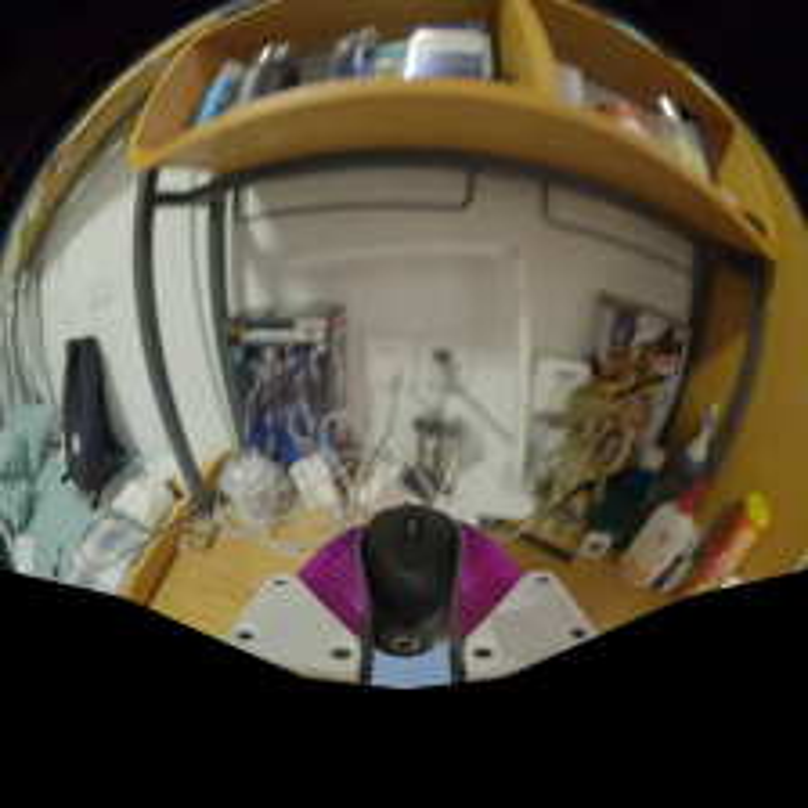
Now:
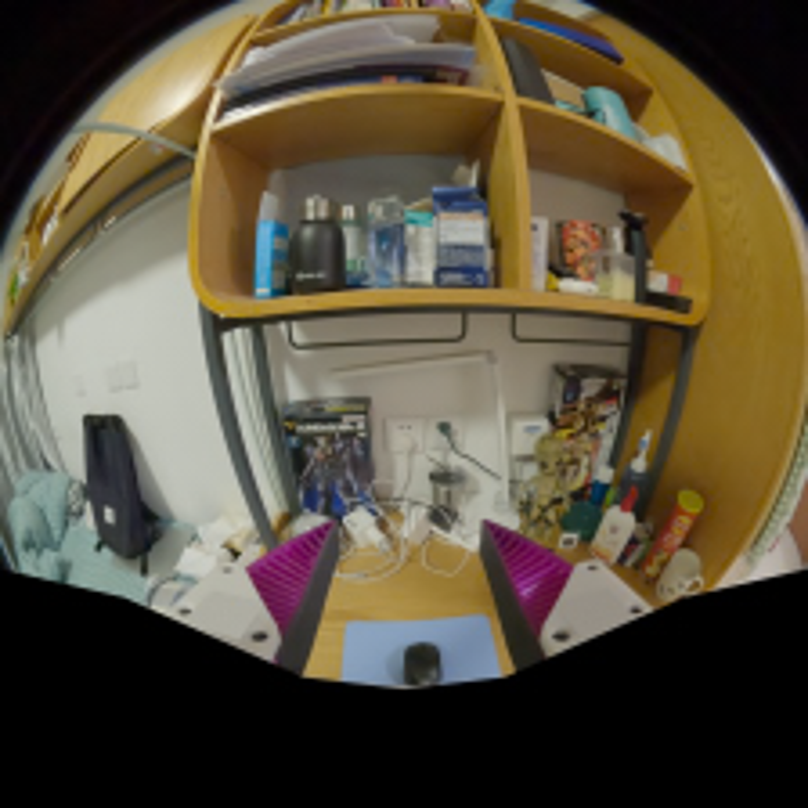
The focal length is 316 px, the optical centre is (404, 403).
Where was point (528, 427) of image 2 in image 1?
[560, 372]
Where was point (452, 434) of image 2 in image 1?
[453, 368]
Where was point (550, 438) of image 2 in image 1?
[588, 392]
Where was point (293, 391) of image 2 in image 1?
[253, 295]
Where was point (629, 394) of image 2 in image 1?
[691, 354]
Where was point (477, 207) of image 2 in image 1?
[475, 26]
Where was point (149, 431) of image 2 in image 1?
[117, 350]
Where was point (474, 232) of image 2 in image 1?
[467, 45]
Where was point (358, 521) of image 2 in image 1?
[309, 472]
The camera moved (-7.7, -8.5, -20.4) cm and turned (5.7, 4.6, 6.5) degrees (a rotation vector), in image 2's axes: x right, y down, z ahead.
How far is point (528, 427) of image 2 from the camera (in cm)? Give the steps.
Same point in image 1: (560, 372)
Lens distortion: too large to triangulate
Depth ≈ 67.8 cm
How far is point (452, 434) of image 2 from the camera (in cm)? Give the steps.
Same point in image 1: (453, 368)
Lens distortion: small
Without the rotation = (453, 368) rotated by (-5.7, -4.6, -6.5) degrees = (425, 396)
Shift in y = 396 - 434 = -38 px
Pixels from centre = 396 - 403 = -7 px
Depth = (focal length × move down - pixels from centre × move ahead) / shift = (316 × (-8.5) - (-7) × (-20.4)) / (-38) = (-2686 - 142.8) / (-38) = -2828.8 / (-38) = 74.4 cm
